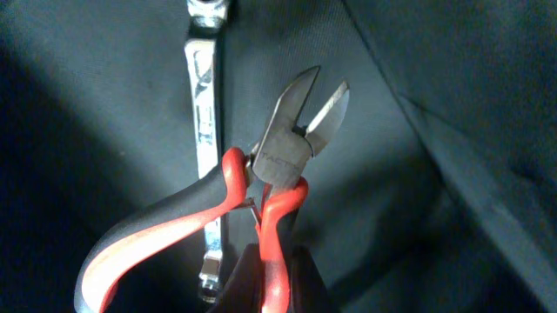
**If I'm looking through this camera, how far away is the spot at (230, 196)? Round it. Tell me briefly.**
The spot at (230, 196) is at a depth of 8cm.

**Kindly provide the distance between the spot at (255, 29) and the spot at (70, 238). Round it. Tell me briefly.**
A string stretched from the spot at (255, 29) to the spot at (70, 238) would measure 15cm.

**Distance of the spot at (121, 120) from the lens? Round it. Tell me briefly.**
The depth of the spot at (121, 120) is 13cm.

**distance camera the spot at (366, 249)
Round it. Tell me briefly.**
The range from the camera to the spot at (366, 249) is 15cm.

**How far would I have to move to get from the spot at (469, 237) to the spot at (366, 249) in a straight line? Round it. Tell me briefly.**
The distance separating the spot at (469, 237) and the spot at (366, 249) is roughly 5cm.

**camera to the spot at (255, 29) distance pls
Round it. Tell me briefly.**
The spot at (255, 29) is at a depth of 11cm.

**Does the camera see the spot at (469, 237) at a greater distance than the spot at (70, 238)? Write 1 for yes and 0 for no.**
0

